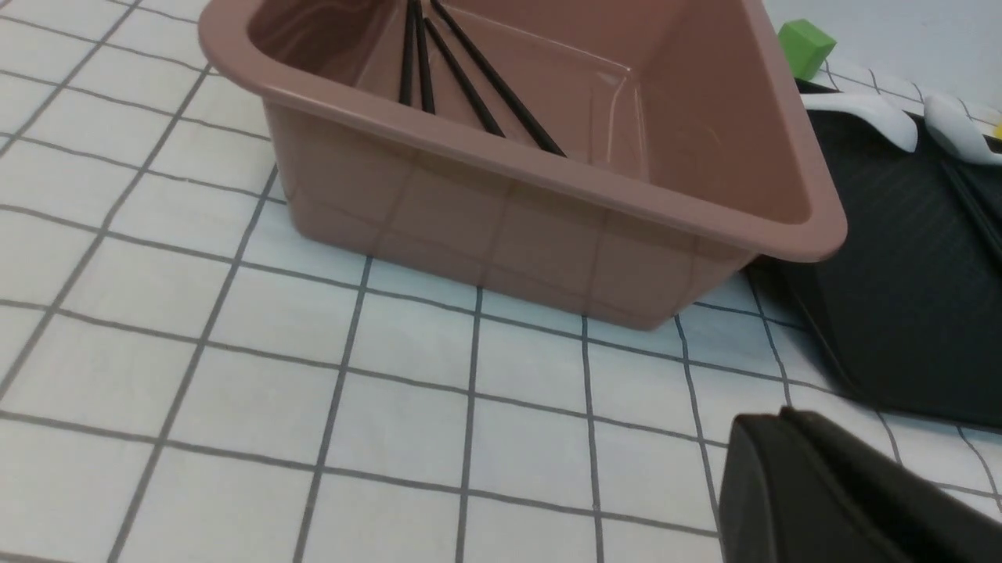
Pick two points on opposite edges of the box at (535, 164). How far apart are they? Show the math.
Real size ≈ 20.7 cm
Endpoints: (278, 164), (826, 164)
Apparent size = 826 − 278 = 548 px
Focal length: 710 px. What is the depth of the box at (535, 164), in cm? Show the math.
Depth = focal length × real size ÷ apparent size = 710 × 20.7 ÷ 548 = 26.8 cm
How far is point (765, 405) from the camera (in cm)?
30.5
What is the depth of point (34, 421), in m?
0.21
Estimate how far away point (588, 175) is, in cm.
22.5
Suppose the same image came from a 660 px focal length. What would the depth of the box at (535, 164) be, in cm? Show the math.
Depth = focal length × real size ÷ apparent size = 660 × 20.7 ÷ 548 = 24.9 cm
